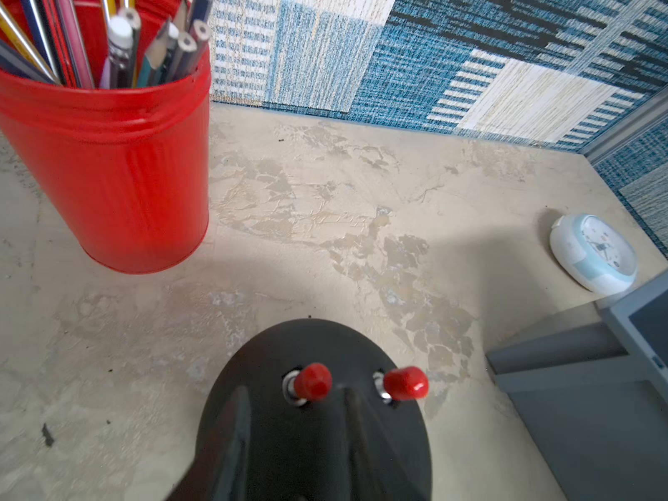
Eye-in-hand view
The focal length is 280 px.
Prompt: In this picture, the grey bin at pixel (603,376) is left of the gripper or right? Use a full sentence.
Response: Relative to my fingers, the grey bin is on my right.

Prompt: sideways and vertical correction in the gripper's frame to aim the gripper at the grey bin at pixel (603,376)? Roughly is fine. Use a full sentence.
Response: Aligning the claw with the grey bin at pixel (603,376) in the end effector's frame takes 8 inches right and 3 inches down.

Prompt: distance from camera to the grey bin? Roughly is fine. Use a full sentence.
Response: By my estimate, the grey bin is 7 inches from the camera.

